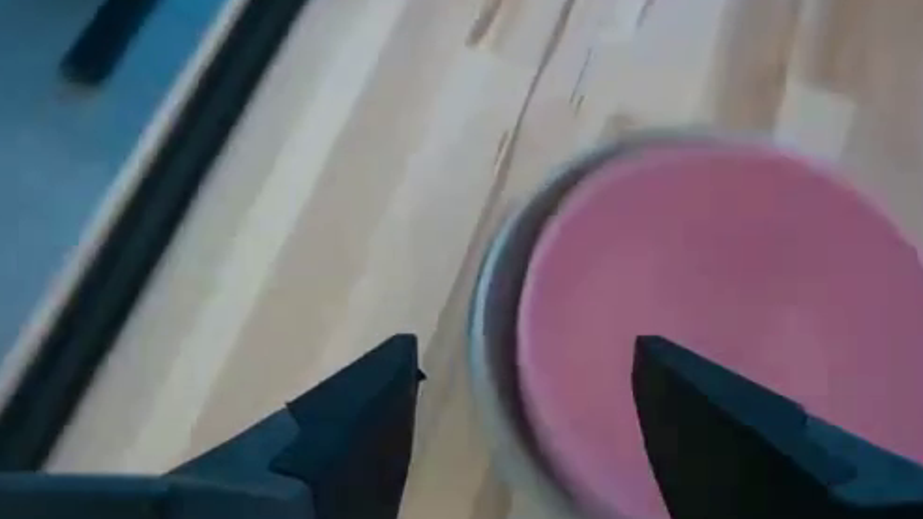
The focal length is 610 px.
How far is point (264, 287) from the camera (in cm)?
29.7
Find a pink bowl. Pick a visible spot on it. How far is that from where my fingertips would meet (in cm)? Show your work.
Where the fingertips would meet: pixel (529, 367), depth ≈ 11.0 cm
Pink bowl: pixel (712, 246), depth ≈ 25.0 cm
Ahead = object depth - fingertip depth = 25.0 - 11.0 = 14.0 cm
Right of the fingertips ≈ 8.9 cm
Down from the fingertips ≈ -2.5 cm
Total distance = sqrt(ahead^2 + right^2 + down^2) = sqrt(14.0^2 + 8.9^2 + (-2.5)^2) = 16.8 cm
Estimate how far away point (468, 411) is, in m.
0.279
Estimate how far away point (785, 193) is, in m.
0.237
